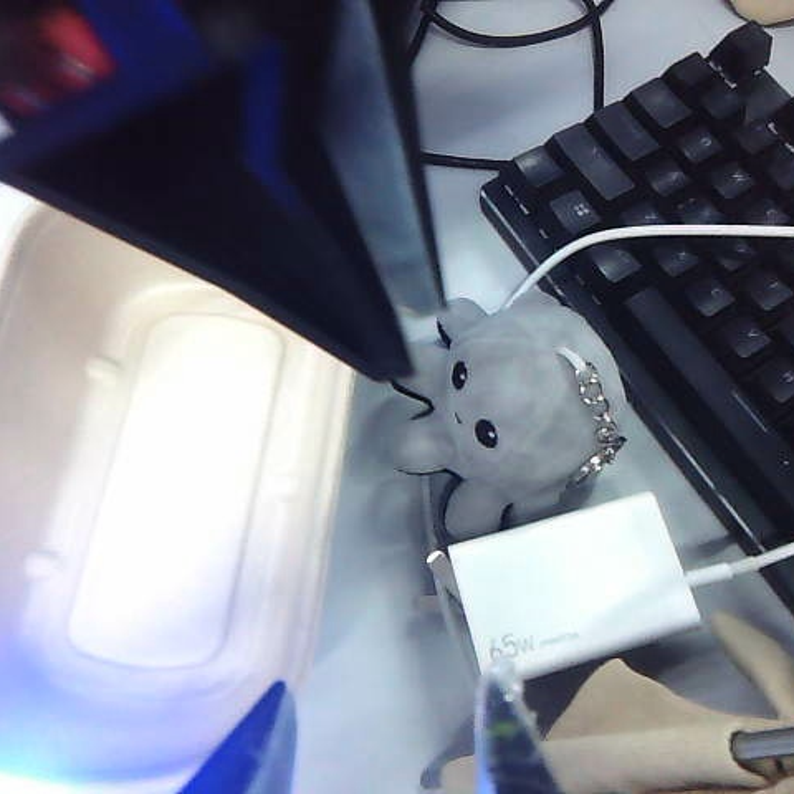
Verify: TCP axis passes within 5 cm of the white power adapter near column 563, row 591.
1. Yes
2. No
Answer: 2.
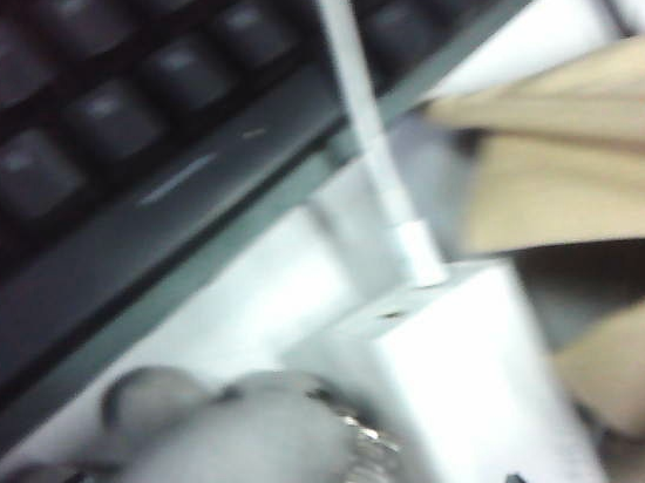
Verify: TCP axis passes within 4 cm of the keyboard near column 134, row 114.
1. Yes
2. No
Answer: 2.
